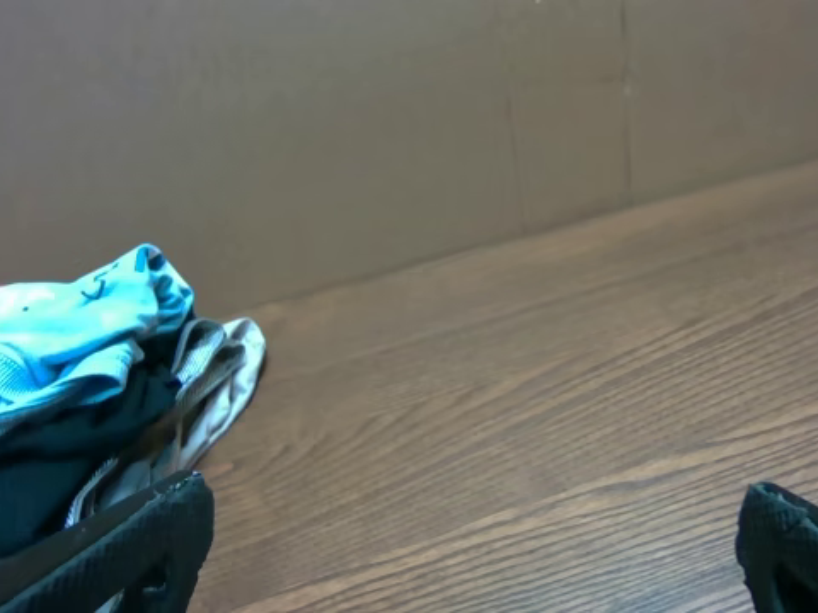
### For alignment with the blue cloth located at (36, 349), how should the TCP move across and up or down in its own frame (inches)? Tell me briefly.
Go 9.1 in left and 2.9 in down.

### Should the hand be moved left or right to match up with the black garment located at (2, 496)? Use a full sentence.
To bring the tool in line with the black garment located at (2, 496), nudge it left.

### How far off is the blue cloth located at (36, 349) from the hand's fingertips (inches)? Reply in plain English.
Straight-line range from the fingertips to the blue cloth located at (36, 349): 11.8 in.

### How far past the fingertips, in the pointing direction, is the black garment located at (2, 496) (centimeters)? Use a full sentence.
The approach-axis offset between the TCP and the black garment located at (2, 496) is 11.7 cm.

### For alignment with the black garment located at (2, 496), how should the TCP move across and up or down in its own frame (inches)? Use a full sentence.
It's 8.6 in left and 4.6 in down in the gripper's frame.

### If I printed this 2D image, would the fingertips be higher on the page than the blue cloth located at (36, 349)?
No.

